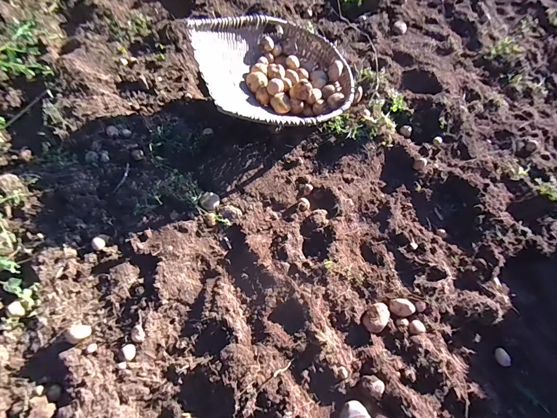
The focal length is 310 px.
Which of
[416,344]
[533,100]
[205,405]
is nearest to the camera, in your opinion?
[205,405]

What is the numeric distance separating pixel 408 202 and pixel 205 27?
910 millimetres

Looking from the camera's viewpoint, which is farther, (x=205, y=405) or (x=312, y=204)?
(x=312, y=204)

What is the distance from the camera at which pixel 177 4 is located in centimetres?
132.5

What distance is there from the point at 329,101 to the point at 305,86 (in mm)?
105

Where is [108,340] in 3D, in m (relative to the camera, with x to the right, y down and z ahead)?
(-0.440, 0.341, 0.814)

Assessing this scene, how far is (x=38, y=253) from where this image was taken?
2.759ft

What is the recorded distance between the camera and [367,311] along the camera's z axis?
0.909m

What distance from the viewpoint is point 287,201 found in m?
1.048

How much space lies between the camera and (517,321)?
0.953m

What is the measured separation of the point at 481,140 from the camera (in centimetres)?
128.6

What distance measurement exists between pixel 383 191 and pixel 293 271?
46.8 centimetres

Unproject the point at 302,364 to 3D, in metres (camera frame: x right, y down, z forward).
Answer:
(0.064, 0.407, 0.823)

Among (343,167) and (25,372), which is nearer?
(25,372)

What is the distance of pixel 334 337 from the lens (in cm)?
87.6

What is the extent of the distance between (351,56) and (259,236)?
3.111 feet

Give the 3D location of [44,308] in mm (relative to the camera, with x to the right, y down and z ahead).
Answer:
(-605, 257, 809)

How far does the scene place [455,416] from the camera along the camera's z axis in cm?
82.0

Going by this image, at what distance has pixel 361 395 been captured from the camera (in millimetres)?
820

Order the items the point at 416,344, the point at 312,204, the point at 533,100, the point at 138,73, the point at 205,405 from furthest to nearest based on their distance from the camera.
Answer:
1. the point at 533,100
2. the point at 138,73
3. the point at 312,204
4. the point at 416,344
5. the point at 205,405

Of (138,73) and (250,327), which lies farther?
(138,73)

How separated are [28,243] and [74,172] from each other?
24.8 centimetres

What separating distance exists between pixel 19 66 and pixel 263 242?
3.405 ft
